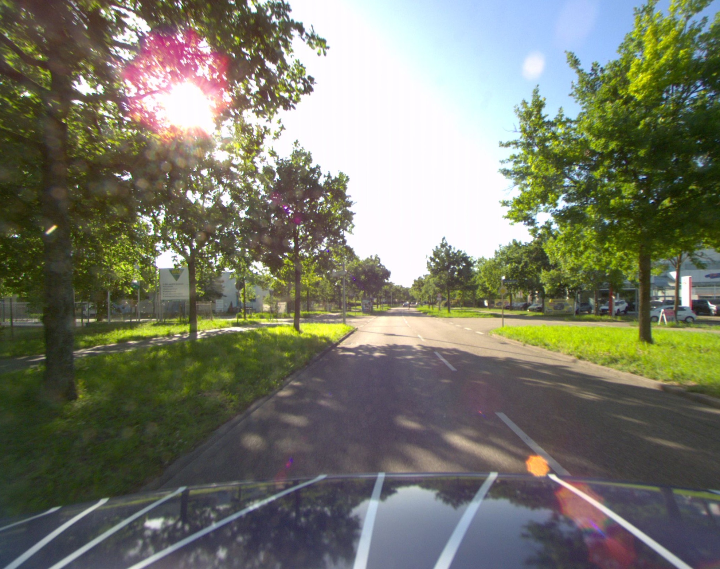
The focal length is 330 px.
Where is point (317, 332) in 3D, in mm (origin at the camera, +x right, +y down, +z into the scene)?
(-2046, 2426, 16722)

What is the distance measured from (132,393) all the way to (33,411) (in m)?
1.33

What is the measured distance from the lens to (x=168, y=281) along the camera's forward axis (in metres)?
28.6

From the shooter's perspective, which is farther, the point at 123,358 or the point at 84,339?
the point at 84,339

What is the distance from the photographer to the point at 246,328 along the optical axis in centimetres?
2152

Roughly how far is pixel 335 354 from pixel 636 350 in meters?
9.49

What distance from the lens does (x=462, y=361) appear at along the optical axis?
9.08 metres

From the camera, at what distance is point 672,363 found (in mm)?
7211

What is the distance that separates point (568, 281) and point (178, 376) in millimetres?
36899

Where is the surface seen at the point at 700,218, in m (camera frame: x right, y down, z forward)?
(7.91, -1.52, 7.27)

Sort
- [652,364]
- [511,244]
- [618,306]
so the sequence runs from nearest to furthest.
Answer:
1. [652,364]
2. [618,306]
3. [511,244]

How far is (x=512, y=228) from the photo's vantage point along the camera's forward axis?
37.6 feet

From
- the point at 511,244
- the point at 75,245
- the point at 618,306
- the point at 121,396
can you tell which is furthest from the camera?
the point at 511,244

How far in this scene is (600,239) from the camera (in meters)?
8.42

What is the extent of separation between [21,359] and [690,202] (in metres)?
19.0

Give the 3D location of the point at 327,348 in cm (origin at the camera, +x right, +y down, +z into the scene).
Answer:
(-114, 233, 1197)

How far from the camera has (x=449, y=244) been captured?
159ft

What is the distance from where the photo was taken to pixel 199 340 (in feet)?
48.4

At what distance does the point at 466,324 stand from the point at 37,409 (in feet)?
78.3

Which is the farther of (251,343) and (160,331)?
(160,331)

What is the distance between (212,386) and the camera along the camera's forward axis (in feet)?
20.6

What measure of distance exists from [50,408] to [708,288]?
190ft
